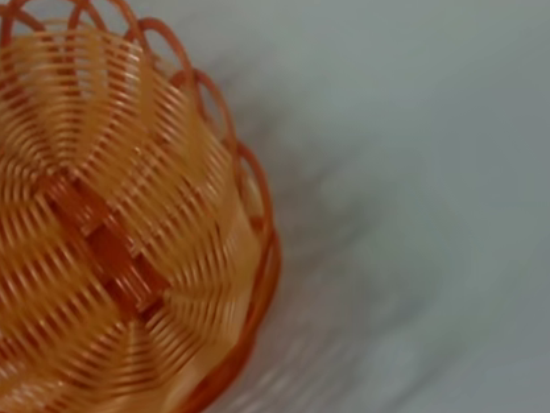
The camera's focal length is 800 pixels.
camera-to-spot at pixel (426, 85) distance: 27.8 cm.
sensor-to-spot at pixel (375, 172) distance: 26.8 cm.
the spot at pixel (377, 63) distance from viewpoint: 28.9 cm.
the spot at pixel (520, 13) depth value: 28.0 cm.
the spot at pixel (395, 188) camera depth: 26.3 cm.
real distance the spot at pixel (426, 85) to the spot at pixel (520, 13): 4.2 cm.
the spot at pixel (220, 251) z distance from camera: 26.0 cm.
